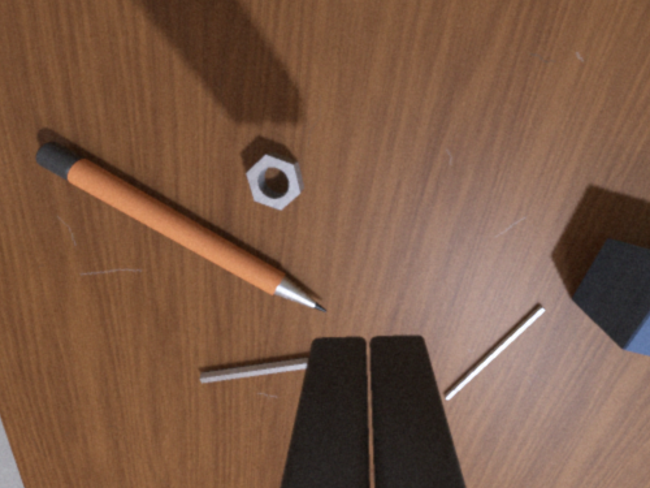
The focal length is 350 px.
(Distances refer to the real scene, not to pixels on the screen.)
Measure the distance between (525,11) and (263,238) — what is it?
0.438ft

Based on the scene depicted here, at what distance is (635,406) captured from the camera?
6.86 inches

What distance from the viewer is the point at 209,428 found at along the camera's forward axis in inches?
8.46

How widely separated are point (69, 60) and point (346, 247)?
0.128 meters

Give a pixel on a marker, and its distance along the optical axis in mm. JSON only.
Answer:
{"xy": [168, 221], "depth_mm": 156}

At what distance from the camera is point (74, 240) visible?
0.580ft

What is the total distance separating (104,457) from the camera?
0.234 metres

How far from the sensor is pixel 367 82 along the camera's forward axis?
13.6cm

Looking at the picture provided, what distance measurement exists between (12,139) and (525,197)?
21.6 centimetres

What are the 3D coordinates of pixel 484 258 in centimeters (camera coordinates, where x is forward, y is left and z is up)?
(15.5, -7.4, -0.7)

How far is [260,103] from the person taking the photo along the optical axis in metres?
0.144

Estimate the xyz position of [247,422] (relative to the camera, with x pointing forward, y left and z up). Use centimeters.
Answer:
(21.0, 4.5, -10.6)

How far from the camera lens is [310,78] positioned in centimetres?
13.8

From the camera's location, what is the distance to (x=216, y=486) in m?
0.235

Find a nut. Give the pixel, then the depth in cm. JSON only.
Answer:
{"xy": [263, 188], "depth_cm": 15.0}

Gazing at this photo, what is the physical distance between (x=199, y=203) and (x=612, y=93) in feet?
0.564
